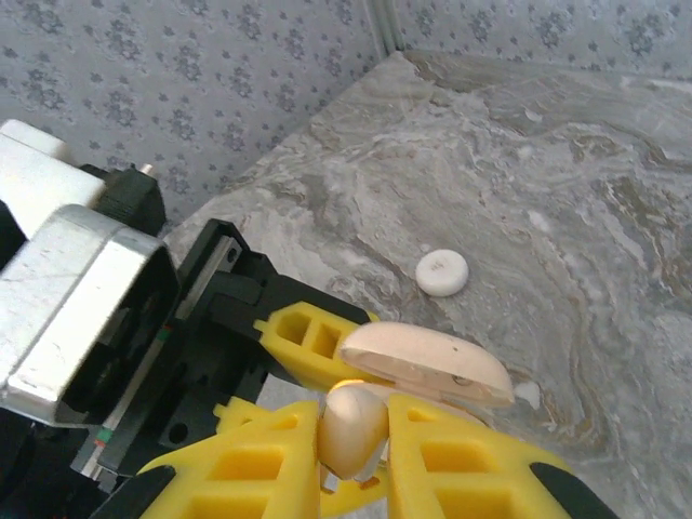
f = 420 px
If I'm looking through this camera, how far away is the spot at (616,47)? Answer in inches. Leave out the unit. 20.8
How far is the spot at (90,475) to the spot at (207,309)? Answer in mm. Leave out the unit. 60
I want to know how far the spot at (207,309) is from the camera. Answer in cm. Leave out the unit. 14.4
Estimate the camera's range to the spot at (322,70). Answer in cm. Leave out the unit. 75.4
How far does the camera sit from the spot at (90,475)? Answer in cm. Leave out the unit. 12.7
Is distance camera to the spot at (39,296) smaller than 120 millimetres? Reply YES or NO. YES
